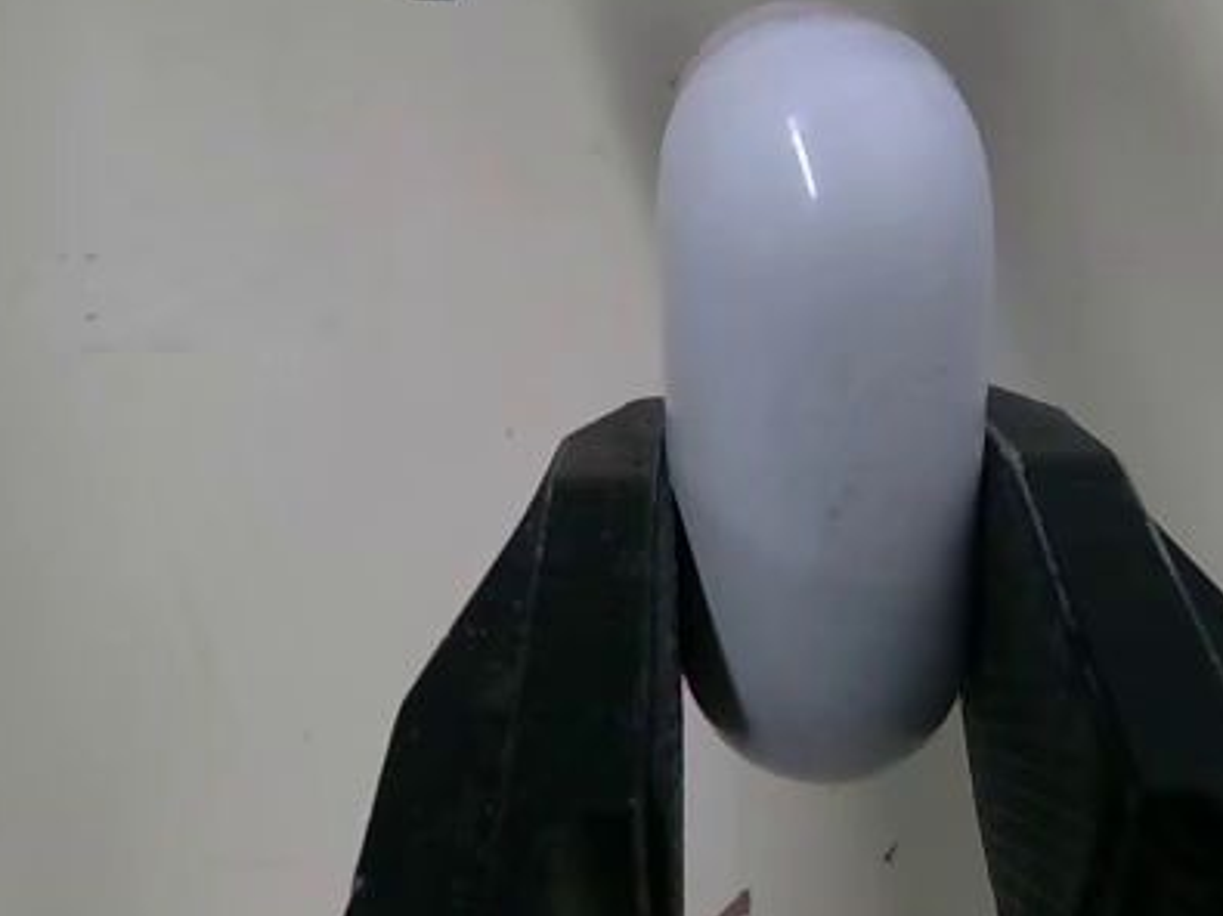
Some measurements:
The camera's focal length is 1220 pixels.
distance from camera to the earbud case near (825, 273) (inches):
2.7
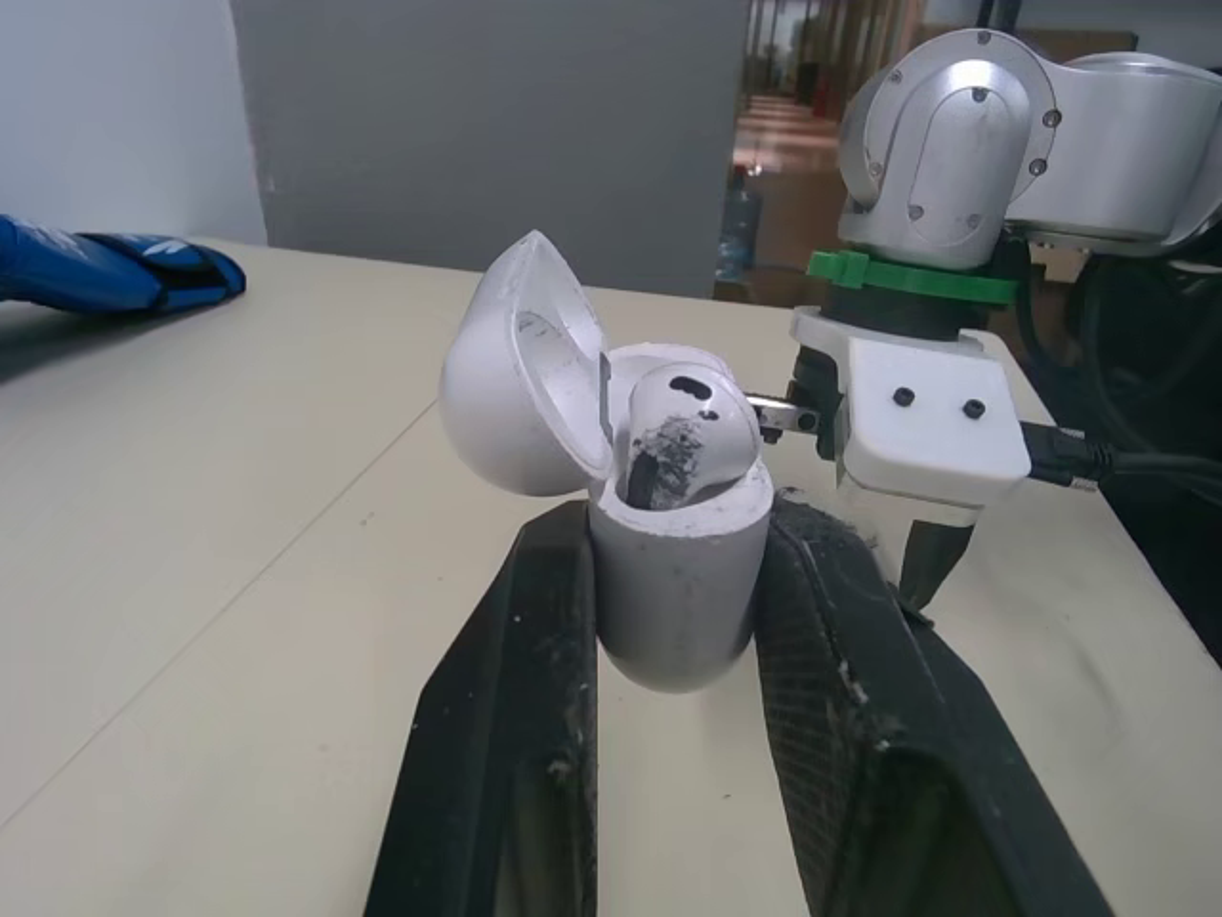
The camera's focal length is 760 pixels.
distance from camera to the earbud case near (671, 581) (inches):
3.1
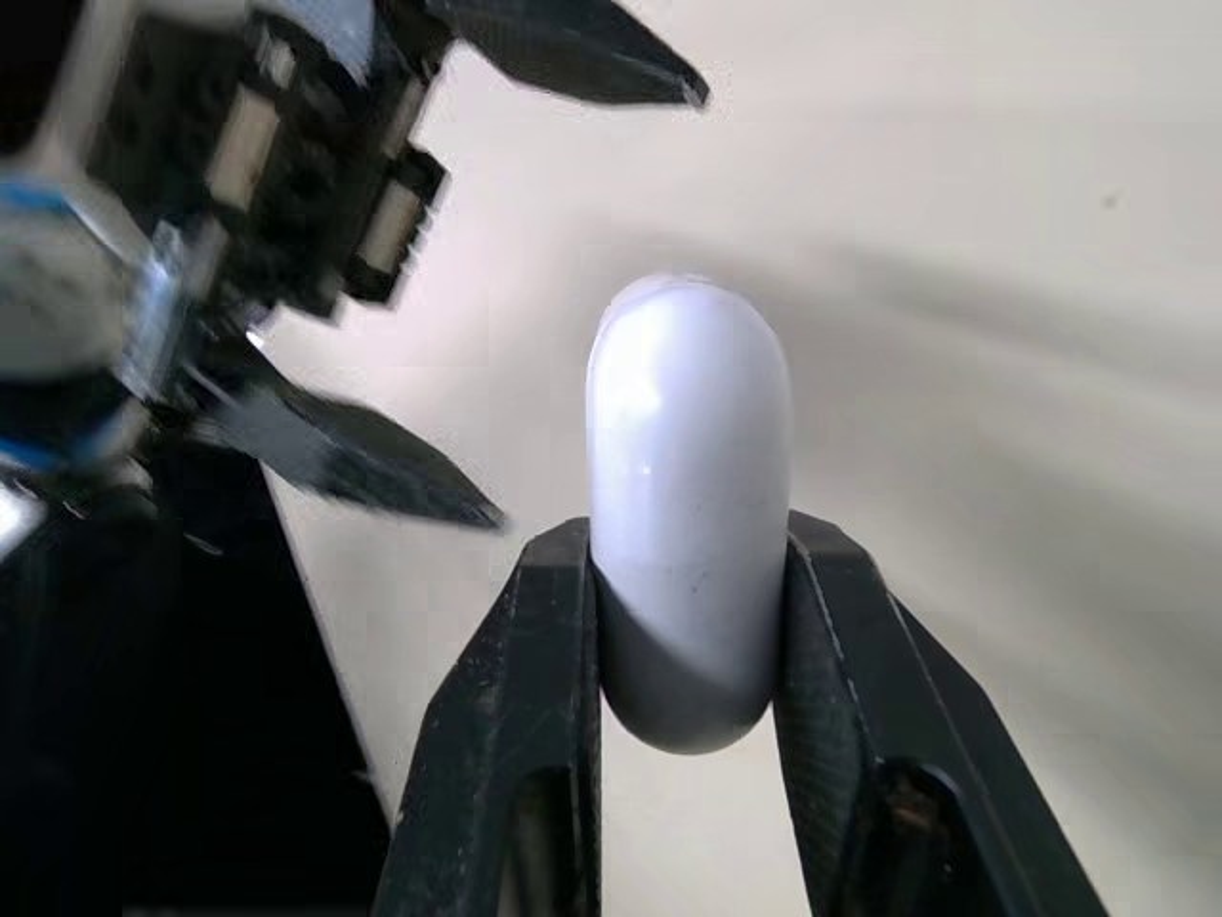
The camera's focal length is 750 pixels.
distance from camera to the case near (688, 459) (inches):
2.8
